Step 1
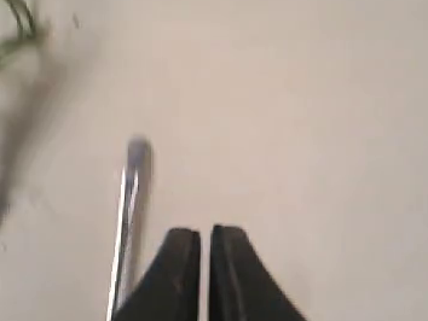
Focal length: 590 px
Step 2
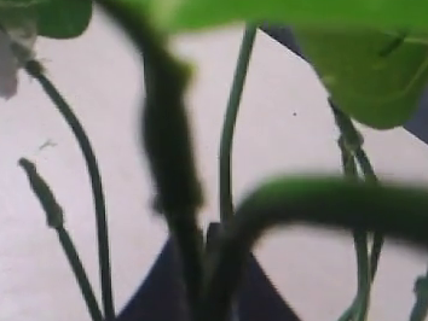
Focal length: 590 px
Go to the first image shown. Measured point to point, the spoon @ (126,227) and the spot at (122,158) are 1.6 in apart.
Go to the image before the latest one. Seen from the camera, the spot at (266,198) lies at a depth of 13.7 in.
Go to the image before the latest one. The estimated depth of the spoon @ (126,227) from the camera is 13.7 in.
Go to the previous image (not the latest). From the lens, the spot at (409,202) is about 13.6 in away.
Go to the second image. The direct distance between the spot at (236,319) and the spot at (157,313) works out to 0.4 in.
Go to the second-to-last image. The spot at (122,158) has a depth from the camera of 14.0 in.
